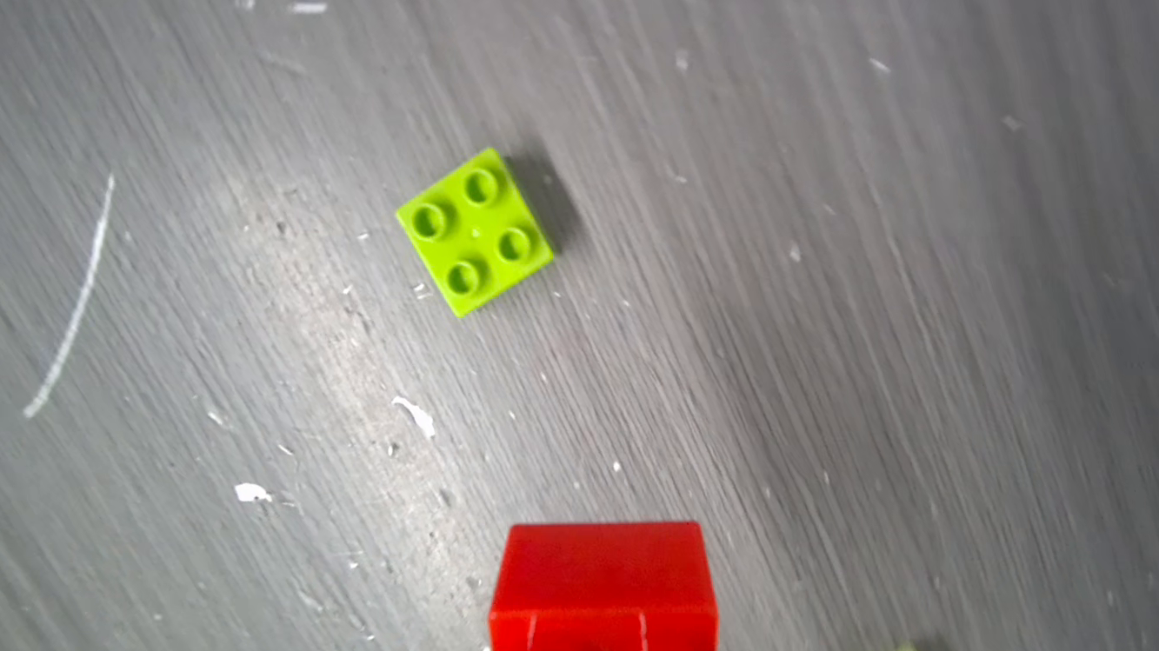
How wide do my fingers need to spread to hold the green brick at 481,243? [millimeters]
31 mm
how far away is the green brick at 481,243 from the camera in this shot
[millimeters]
157 mm
